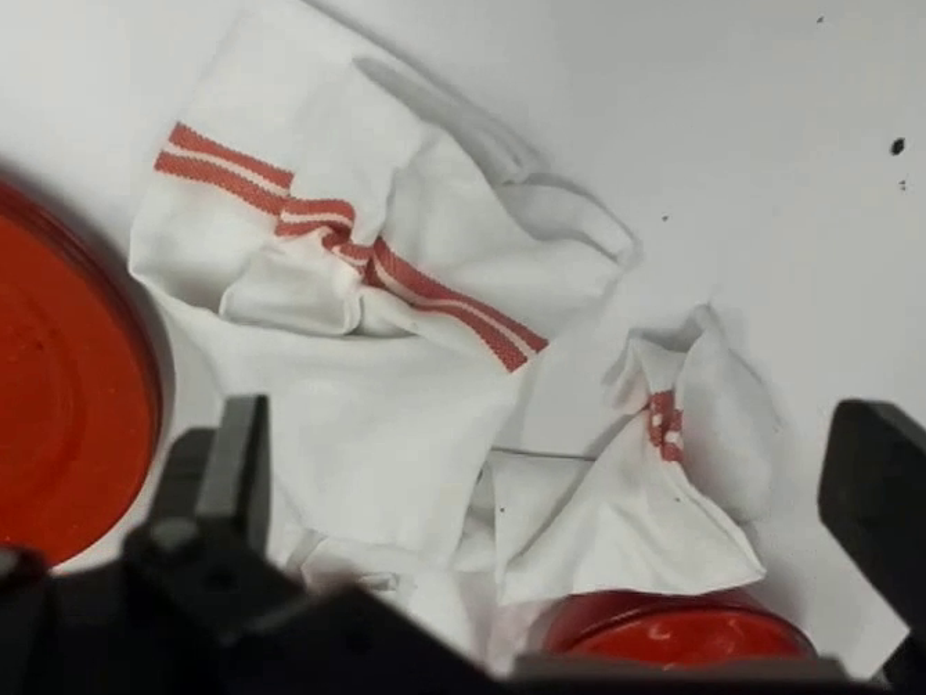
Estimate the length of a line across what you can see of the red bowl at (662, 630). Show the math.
Physical span ≈ 13.4 cm
Opposite edges: (547, 629), (797, 629)
Span in pixels = 797 - 547 = 250 px
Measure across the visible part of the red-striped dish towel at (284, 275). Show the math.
Physical span ≈ 19.3 cm
Opposite edges: (145, 193), (511, 409)
Span in pixels = √((511 - 145)² + (409 - 193)²) = 425 px
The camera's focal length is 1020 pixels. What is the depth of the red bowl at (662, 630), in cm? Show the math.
Distance from the camera = focal length × physical span / span in pixels = 1020 × 13.4 / 250 = 54.7 cm
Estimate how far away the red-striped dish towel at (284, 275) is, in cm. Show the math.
Distance from the camera = focal length × physical span / span in pixels = 1020 × 19.3 / 425 = 46.3 cm
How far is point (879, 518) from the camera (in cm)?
14.5
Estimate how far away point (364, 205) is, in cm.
43.5
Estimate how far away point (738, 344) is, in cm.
47.9
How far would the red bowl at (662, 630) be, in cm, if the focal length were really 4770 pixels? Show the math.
Distance from the camera = focal length × physical span / span in pixels = 4770 × 13.4 / 250 = 255.7 cm
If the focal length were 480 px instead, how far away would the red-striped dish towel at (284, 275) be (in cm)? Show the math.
Distance from the camera = focal length × physical span / span in pixels = 480 × 19.3 / 425 = 21.8 cm
